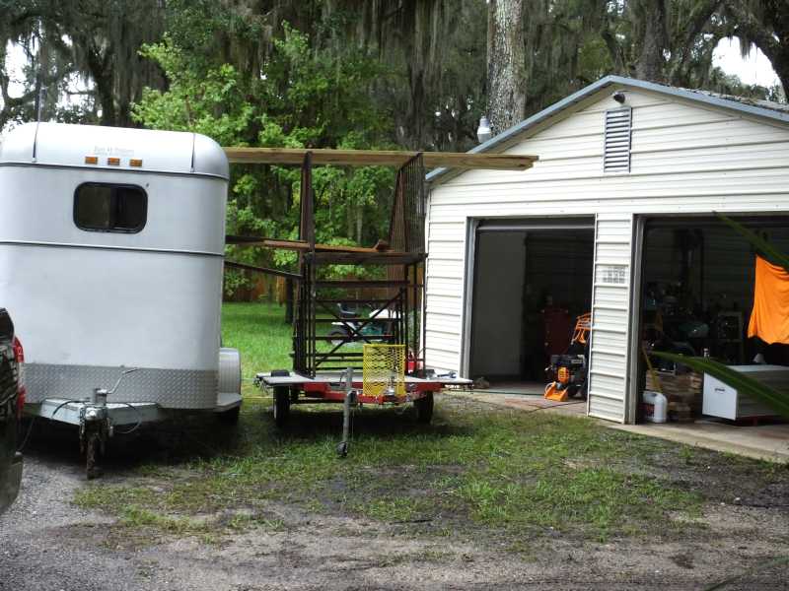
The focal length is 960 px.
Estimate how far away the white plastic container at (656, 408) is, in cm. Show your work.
Edge pixels: (655, 391), (655, 423)
True size: about 37.8 cm
Size in the image = 423 - 391 = 32 px
Distance = focal length * true size / size in the image = 960 * 37.8 / 32 = 1134.0 cm
